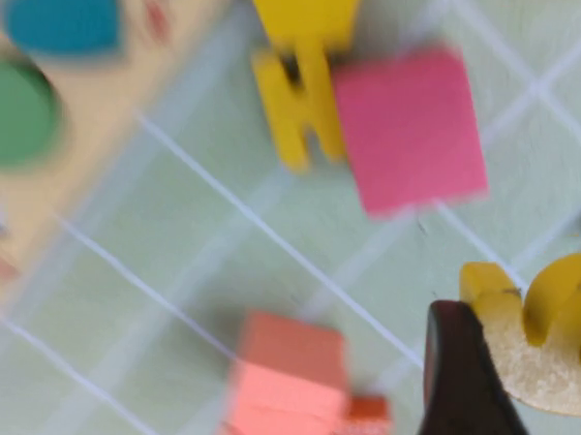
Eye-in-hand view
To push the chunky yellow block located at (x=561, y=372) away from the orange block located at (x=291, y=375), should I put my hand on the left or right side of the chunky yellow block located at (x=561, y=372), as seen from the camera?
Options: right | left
left
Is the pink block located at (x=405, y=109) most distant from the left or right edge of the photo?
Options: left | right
left
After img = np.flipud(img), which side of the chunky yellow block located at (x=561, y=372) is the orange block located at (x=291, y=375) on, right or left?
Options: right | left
left
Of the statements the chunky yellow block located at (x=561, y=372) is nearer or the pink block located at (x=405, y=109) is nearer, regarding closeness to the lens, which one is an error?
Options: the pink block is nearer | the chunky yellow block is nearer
the pink block is nearer
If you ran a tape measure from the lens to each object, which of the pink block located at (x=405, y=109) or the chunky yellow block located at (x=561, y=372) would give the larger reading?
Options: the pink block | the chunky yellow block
the pink block
